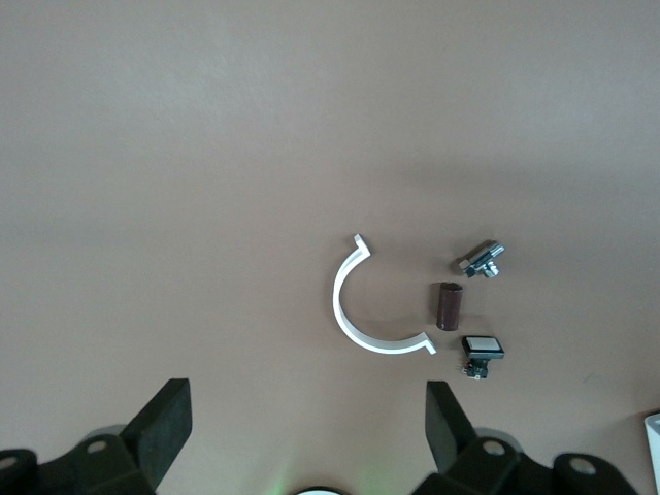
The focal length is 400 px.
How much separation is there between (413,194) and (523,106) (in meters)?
0.17

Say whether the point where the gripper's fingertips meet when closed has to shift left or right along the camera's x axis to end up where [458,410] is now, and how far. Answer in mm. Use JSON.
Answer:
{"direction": "right", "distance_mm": 50}

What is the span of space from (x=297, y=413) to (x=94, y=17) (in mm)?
592

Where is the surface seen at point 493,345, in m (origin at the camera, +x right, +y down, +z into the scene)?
(0.223, 0.131, 0.553)

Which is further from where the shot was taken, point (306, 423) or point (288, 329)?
point (306, 423)

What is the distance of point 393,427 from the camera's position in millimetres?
627

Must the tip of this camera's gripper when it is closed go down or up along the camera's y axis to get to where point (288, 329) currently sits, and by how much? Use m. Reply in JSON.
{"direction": "down", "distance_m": 0.050}

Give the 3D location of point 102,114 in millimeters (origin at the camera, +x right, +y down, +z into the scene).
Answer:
(-288, -171, 494)

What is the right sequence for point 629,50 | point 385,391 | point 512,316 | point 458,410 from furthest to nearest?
1. point 385,391
2. point 512,316
3. point 629,50
4. point 458,410

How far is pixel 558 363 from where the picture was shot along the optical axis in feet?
1.92

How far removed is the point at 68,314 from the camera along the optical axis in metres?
0.58

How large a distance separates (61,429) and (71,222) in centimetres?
35.6

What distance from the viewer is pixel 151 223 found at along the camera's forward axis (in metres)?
0.54

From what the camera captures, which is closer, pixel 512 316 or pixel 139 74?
pixel 139 74

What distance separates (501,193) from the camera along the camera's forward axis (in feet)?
1.68

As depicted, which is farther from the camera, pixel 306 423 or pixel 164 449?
pixel 306 423

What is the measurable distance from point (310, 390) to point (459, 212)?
340mm

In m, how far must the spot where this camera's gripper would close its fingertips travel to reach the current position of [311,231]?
0.38

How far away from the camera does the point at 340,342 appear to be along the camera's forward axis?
58.3 centimetres

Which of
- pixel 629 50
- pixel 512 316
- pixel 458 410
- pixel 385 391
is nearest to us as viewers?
pixel 458 410

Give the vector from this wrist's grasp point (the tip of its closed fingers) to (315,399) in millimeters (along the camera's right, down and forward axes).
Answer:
(-18, 165, 450)

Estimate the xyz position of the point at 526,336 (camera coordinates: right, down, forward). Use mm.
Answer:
(279, 122, 574)

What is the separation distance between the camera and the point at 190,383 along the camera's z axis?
611mm

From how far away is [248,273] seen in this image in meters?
0.55

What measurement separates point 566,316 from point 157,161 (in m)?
0.60

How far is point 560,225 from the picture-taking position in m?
0.52

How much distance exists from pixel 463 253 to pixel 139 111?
1.488ft
